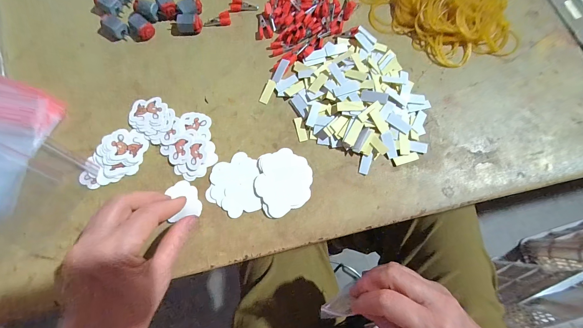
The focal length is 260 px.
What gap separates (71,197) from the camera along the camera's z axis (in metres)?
0.28

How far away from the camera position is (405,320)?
0.21 m

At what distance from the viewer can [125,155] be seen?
0.924 ft

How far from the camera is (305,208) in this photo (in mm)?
277

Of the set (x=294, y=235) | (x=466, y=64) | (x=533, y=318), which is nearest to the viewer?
(x=294, y=235)

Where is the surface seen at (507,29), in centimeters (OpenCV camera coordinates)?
(26.1, -16.4, 31.5)

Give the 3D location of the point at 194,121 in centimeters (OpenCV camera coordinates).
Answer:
(-11.0, -4.8, 29.5)

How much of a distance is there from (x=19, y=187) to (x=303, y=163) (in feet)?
0.99

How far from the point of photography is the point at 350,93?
288mm

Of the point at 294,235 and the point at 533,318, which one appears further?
the point at 533,318

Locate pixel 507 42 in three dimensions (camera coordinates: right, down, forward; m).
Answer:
(0.260, -0.147, 0.313)

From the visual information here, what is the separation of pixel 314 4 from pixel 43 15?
346 millimetres

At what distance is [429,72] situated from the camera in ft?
1.02

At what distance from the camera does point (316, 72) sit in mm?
302

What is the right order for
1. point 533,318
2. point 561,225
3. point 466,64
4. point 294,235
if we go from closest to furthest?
point 294,235 < point 466,64 < point 533,318 < point 561,225

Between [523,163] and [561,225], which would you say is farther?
[561,225]

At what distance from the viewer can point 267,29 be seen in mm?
319

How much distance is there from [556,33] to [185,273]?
0.50 m

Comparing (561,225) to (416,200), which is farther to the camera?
(561,225)

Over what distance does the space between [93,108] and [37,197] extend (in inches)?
4.33

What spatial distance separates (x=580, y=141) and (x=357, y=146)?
246 millimetres

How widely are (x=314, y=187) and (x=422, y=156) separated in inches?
4.93

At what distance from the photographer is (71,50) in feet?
1.05
